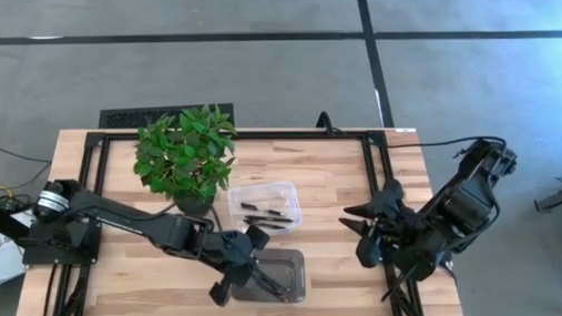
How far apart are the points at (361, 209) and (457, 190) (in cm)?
19.3
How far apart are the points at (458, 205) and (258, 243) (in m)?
0.37
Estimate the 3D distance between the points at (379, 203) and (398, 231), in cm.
7.1
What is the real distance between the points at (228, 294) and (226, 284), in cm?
2.8
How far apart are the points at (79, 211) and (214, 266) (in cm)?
28.2
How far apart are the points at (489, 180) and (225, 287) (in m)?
0.54
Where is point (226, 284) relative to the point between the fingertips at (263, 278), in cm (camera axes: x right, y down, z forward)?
-8.4, -0.1, -4.9
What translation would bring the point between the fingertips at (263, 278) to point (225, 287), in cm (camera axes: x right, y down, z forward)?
-8.6, 0.7, -4.8
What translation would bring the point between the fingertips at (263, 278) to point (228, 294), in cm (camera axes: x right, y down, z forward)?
-7.9, 1.4, -7.2
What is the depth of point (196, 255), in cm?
66.0
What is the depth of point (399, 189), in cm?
72.1
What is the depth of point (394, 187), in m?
0.71
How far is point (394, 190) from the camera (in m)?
0.71
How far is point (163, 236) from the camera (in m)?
0.66
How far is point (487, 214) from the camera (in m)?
0.56
